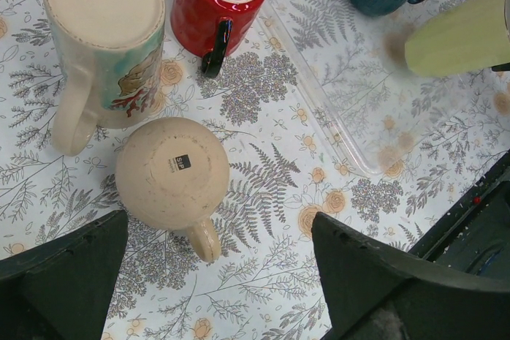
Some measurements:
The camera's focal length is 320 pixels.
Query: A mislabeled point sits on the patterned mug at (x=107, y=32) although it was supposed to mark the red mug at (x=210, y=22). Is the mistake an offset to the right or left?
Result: left
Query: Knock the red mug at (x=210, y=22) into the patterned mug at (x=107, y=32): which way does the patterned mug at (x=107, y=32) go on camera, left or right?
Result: left
